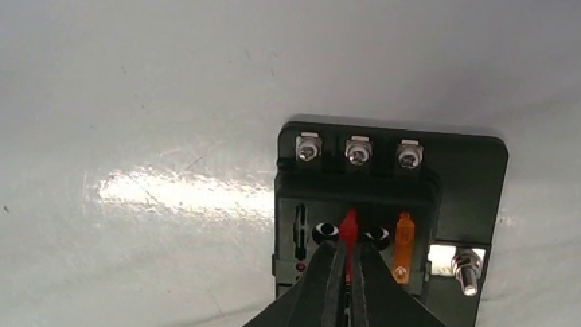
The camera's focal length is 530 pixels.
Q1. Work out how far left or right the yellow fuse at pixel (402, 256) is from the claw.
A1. 0.019 m to the right.

